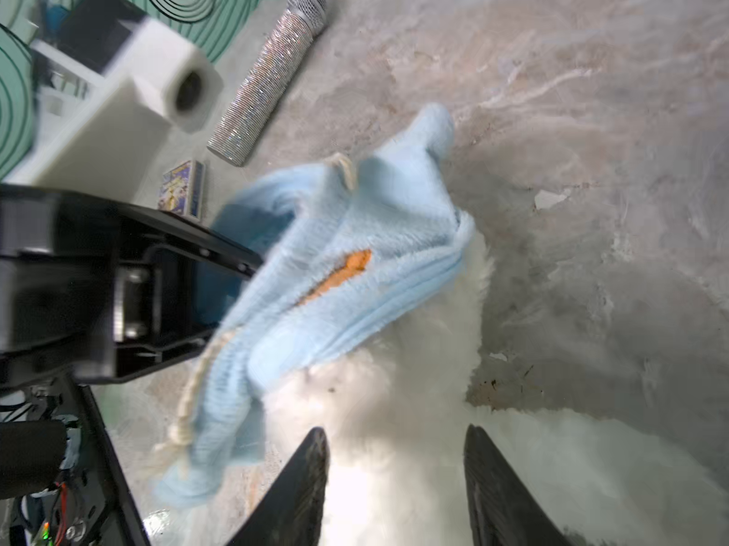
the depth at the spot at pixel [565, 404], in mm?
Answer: Around 172 mm.
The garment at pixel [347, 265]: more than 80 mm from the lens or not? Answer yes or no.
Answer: Yes
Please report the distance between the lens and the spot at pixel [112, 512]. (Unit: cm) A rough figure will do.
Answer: 31 cm from the camera.
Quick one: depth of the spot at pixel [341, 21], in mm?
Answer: Estimated at 399 mm.
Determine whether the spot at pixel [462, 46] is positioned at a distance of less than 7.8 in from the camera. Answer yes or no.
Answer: No
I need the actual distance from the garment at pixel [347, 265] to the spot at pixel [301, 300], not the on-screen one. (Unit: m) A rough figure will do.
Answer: They're about 0.02 m apart.
